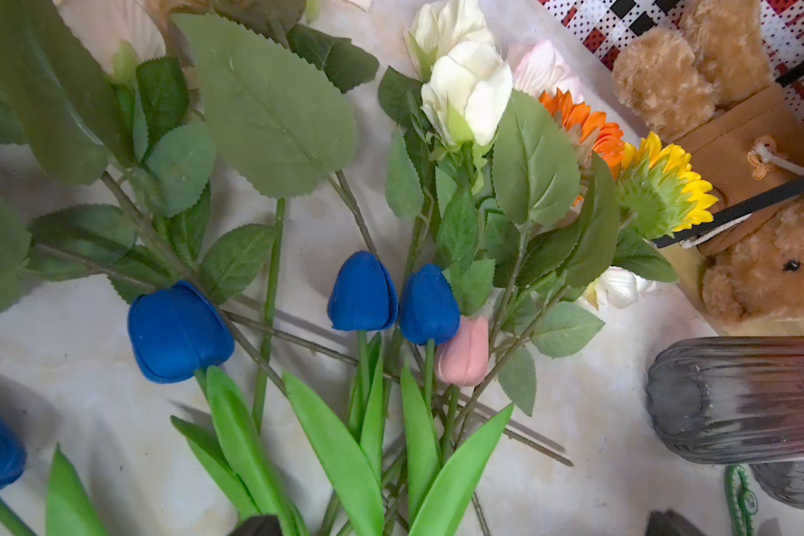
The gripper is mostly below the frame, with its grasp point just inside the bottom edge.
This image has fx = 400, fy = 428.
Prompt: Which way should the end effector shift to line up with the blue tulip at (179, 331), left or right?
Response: Should be left.

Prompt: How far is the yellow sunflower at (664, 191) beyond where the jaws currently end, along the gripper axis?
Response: The yellow sunflower at (664, 191) is 25.2 cm ahead.

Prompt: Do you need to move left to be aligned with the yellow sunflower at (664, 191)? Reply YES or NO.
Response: NO

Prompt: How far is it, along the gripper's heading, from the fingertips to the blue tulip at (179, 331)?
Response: Approximately 9.0 cm.

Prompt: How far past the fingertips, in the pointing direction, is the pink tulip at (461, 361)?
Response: Approx. 13.9 cm.

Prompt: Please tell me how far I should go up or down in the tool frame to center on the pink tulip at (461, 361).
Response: Move the gripper 4.7 cm down.

